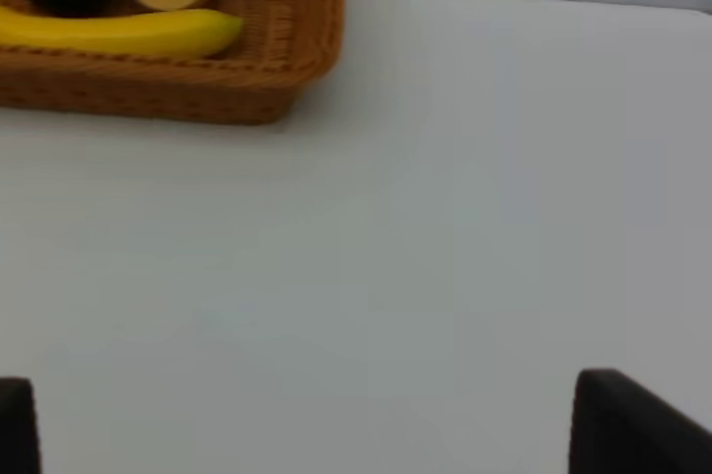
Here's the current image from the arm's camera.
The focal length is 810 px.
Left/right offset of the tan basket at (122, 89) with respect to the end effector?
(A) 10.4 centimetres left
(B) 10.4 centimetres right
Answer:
(A) 10.4 centimetres left
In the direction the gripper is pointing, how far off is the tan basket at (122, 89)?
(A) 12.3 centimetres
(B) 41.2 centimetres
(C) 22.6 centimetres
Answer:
(B) 41.2 centimetres
